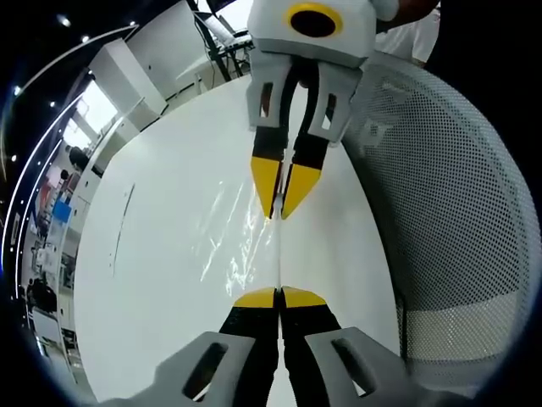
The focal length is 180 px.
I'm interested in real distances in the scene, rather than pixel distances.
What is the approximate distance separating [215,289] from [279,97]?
242 mm

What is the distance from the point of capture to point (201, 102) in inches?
23.09

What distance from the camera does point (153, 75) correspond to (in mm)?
2775

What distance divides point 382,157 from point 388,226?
97 millimetres

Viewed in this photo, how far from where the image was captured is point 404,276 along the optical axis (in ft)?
0.59

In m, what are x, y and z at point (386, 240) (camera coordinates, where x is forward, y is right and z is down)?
(0.217, 0.157, 0.051)

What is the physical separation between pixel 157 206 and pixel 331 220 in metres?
0.36

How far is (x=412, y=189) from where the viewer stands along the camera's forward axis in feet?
0.56

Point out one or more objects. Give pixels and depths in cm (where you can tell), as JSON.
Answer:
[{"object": "clear plastic zip bag", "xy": [241, 233]}, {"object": "white round table", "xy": [161, 280], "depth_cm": 25.2}]

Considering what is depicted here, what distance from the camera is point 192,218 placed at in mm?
295

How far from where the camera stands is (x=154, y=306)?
230 millimetres

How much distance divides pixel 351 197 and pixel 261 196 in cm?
13.9

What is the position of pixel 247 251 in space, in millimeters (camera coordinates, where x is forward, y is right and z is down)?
(237, -39, 64)

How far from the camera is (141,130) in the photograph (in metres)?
2.58

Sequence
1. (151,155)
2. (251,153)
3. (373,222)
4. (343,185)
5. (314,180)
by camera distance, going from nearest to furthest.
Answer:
(314,180) < (373,222) < (343,185) < (251,153) < (151,155)

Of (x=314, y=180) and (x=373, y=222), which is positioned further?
(x=373, y=222)

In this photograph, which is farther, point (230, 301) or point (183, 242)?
point (183, 242)

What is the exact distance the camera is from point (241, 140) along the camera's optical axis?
1.182ft
